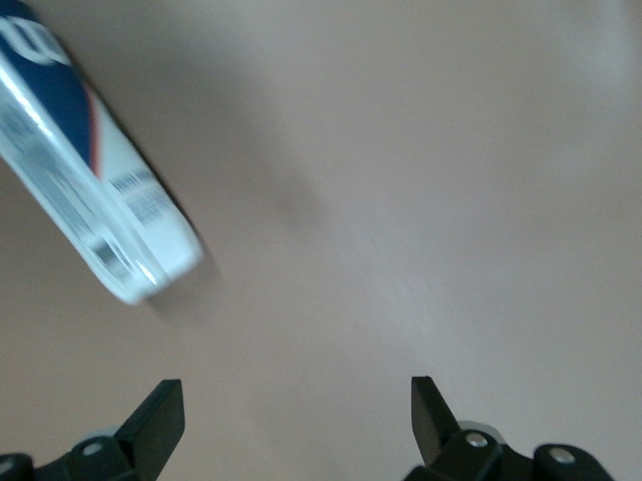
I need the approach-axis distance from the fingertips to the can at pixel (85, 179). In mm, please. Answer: 100 millimeters.
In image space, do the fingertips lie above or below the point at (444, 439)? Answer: Above.
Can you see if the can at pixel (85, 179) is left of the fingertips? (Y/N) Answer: Y.
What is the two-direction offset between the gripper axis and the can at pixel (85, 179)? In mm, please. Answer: Left 144 millimeters, then up 90 millimeters.
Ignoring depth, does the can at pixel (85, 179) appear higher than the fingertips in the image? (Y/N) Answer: Y.
